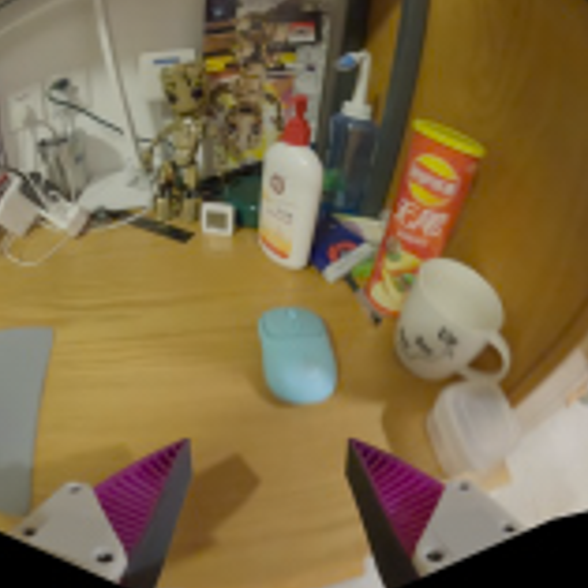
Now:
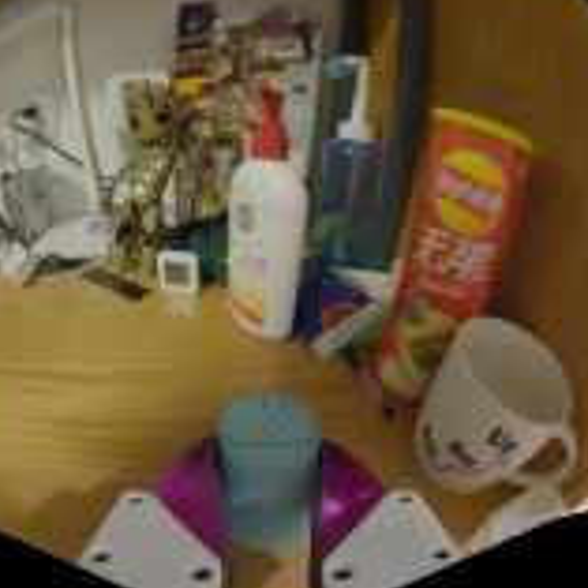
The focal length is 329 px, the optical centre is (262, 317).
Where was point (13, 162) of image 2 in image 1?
[49, 130]
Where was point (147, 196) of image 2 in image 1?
[185, 157]
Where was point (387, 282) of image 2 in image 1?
[377, 227]
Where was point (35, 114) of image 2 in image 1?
[66, 86]
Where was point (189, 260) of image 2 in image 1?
[227, 210]
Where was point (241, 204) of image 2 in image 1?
[275, 174]
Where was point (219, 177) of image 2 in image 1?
[241, 139]
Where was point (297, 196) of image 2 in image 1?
[316, 171]
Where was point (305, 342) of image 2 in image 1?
[317, 271]
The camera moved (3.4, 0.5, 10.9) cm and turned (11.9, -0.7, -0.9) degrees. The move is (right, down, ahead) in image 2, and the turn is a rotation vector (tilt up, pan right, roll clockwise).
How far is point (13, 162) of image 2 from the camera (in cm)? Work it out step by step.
Match in image 1: (49, 130)
Lens distortion: too large to triangulate
Depth by eye ≈ 38.2 cm
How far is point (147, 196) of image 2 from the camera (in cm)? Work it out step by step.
Match in image 1: (185, 157)
Lens distortion: too large to triangulate
Depth by eye ≈ 35.5 cm
